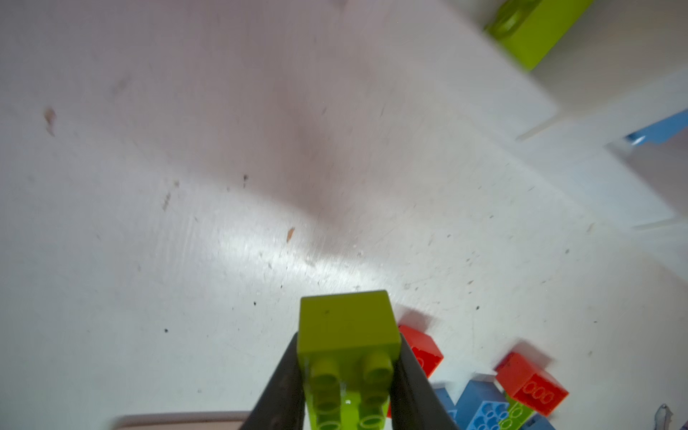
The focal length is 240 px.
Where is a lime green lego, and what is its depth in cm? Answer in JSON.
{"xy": [349, 339], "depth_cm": 6.9}
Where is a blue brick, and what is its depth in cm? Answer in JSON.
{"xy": [481, 405], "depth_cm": 21.7}
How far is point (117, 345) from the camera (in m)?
0.152
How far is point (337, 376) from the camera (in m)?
0.067
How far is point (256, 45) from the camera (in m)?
0.119
